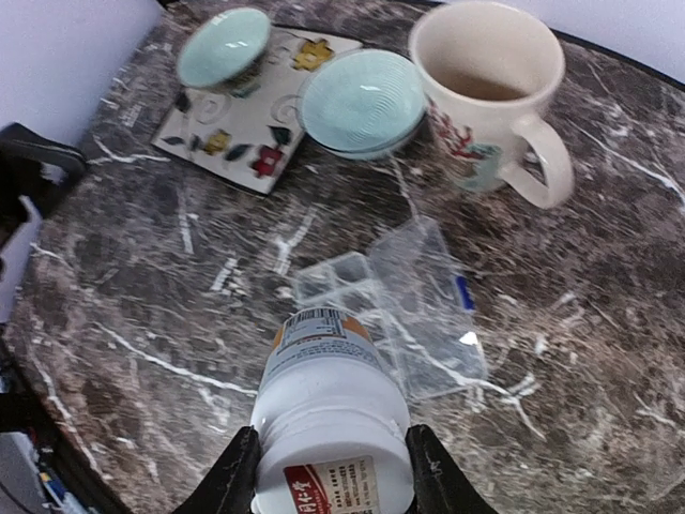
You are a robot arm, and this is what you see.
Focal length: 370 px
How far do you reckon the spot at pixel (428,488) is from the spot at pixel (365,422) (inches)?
About 0.9 inches.
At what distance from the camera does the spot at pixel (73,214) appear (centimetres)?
About 46.2 centimetres.
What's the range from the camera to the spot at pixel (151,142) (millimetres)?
About 412 millimetres.
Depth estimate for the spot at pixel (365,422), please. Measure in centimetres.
About 8.1 centimetres.
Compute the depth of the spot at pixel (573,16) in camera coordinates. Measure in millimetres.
About 291 millimetres.
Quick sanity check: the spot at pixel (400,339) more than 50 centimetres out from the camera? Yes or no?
No.
